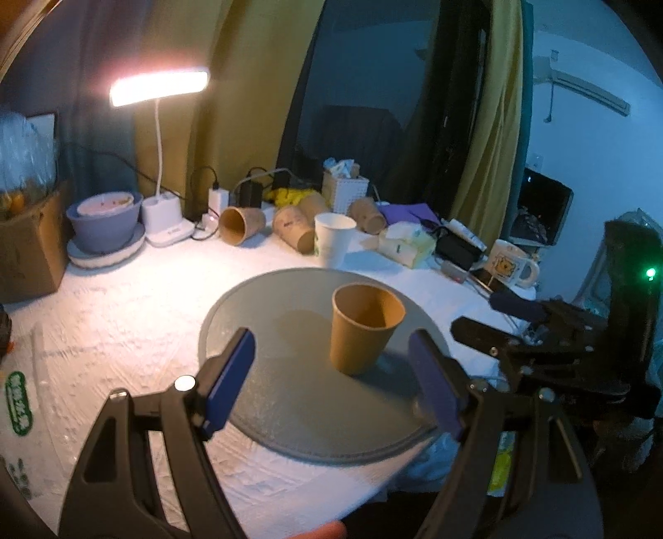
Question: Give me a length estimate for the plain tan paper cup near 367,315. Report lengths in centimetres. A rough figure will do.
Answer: 9

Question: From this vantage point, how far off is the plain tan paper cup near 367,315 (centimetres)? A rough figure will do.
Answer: 27

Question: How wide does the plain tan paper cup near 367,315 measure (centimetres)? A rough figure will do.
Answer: 6

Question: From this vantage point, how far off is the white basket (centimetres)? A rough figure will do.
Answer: 62

